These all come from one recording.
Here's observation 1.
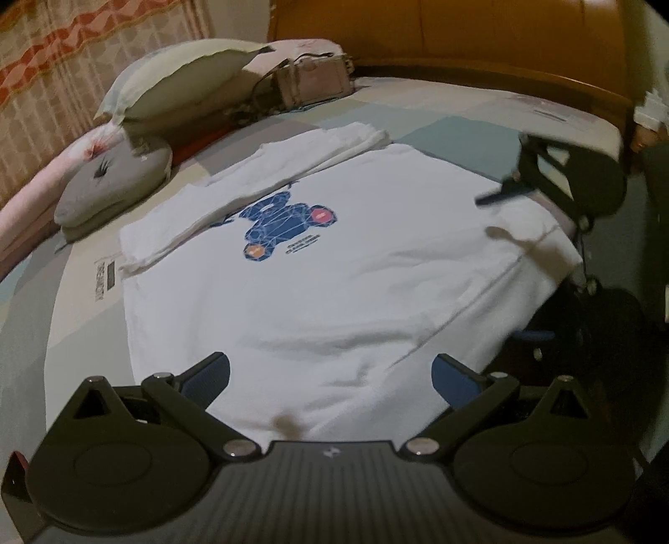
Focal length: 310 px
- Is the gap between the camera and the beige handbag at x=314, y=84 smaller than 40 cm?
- No.
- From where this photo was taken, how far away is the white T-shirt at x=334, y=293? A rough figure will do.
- 25 cm.
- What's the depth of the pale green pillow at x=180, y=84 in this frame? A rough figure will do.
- 58 cm.
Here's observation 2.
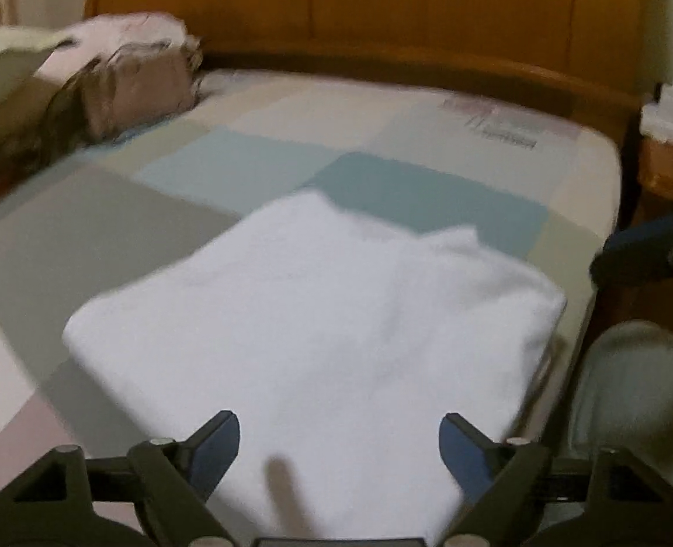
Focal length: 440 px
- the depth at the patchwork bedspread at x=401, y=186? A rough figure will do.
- 44 cm.
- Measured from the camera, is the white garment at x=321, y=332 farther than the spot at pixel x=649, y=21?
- No.
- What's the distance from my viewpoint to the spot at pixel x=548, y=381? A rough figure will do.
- 26 cm.
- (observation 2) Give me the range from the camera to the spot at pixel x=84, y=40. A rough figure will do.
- 73 cm.
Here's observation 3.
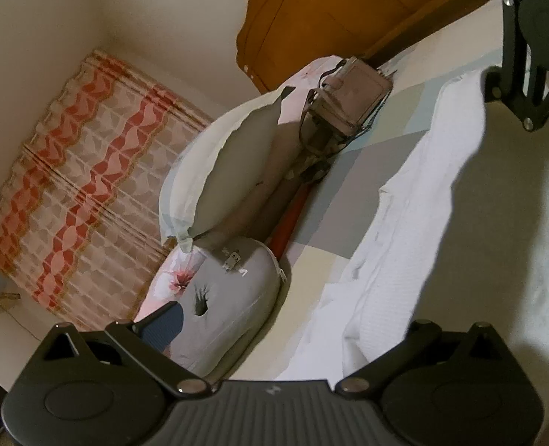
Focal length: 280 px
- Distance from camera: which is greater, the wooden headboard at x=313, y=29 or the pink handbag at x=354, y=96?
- The wooden headboard.
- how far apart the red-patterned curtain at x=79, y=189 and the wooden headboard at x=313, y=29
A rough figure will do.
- 223 cm.
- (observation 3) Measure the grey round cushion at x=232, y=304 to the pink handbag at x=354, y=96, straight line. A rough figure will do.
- 56 cm.
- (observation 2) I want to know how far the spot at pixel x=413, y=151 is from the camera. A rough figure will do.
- 51 cm.
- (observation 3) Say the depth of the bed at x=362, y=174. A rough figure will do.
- 49 cm.
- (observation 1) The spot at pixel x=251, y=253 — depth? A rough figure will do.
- 31 cm.
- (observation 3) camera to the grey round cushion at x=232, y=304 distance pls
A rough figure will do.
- 46 cm.
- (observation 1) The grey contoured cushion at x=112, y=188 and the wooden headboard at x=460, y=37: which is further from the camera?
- The wooden headboard.
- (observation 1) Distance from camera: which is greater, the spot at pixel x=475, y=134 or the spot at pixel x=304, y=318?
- The spot at pixel x=475, y=134.
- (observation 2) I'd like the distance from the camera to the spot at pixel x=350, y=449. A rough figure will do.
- 20 cm.
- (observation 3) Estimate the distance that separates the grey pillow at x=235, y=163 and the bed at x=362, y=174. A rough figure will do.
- 26 cm.
